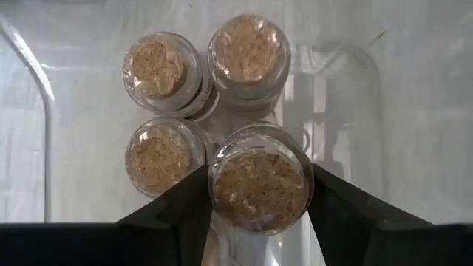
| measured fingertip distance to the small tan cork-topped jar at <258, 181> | 2.8 cm |
